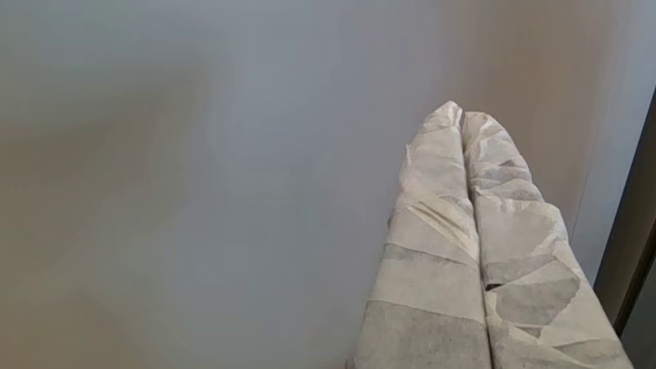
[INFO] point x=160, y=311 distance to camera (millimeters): 289
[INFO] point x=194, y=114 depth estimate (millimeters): 232
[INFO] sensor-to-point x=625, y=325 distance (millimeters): 646
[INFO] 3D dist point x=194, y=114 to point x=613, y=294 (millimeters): 582
